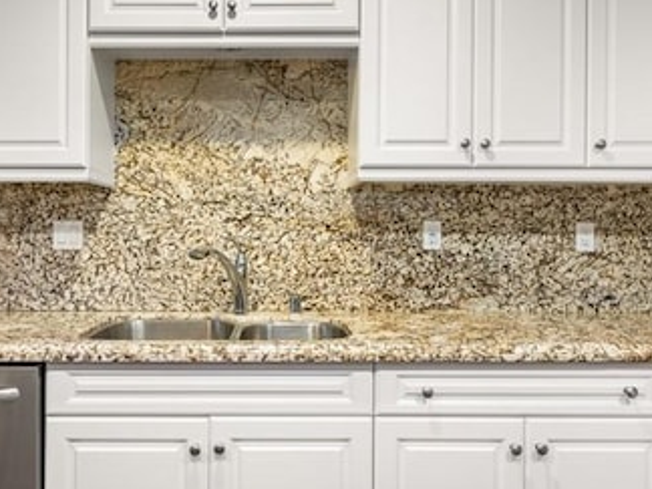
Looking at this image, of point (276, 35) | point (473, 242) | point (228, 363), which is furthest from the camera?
point (473, 242)

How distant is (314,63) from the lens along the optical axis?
2.61 meters

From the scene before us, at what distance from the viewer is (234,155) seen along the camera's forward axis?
2.60 metres

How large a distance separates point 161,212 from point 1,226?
0.62m

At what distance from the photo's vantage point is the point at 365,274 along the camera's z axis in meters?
2.62

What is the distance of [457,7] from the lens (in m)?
2.26

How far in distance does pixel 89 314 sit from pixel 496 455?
1.52 metres

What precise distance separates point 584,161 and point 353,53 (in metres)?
0.85

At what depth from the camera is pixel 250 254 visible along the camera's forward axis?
2.61 meters

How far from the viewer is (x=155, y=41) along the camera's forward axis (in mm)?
2226

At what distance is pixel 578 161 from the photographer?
2.31 metres

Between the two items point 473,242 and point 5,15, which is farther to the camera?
point 473,242

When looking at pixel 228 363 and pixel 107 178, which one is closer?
pixel 228 363

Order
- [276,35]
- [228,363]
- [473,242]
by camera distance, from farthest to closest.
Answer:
[473,242] > [276,35] > [228,363]

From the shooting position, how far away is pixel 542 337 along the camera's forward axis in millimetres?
2085

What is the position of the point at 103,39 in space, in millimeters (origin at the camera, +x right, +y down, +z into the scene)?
(-740, -681, 2207)

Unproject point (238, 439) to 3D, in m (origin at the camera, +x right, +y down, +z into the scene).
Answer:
(-0.25, 0.55, 1.91)

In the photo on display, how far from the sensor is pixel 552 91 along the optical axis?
2.29m

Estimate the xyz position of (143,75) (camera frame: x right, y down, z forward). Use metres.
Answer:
(-0.70, -0.65, 2.56)

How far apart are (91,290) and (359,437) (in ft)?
4.04

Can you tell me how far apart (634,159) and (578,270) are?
516 millimetres

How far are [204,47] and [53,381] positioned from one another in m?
1.17

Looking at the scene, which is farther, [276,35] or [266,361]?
[276,35]
